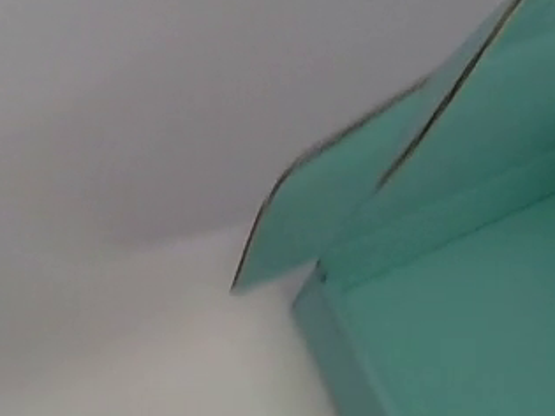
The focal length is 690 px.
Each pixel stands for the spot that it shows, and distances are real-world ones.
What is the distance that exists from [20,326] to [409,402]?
0.144 m

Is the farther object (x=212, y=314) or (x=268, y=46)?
(x=268, y=46)

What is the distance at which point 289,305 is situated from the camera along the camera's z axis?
262 mm

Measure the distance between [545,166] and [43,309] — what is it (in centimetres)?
19.7

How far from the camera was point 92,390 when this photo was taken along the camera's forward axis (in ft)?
0.769

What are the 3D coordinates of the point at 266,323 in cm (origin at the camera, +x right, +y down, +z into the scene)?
(-0.4, 4.3, 25.8)

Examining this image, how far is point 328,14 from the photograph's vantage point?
1.040 feet

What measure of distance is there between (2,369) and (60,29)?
0.139 metres

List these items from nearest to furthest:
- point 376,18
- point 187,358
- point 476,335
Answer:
point 187,358, point 476,335, point 376,18

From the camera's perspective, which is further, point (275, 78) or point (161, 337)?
point (275, 78)

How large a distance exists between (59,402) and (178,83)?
0.134 meters

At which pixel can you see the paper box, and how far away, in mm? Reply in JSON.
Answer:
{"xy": [515, 367], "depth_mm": 274}

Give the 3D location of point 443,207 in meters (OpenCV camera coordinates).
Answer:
(0.060, 0.000, 0.256)

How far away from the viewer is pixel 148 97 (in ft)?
0.921

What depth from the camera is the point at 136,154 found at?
0.270 m

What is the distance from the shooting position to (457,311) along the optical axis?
0.910 feet

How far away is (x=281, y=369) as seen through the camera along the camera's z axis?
0.829 ft

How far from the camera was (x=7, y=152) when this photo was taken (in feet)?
0.847
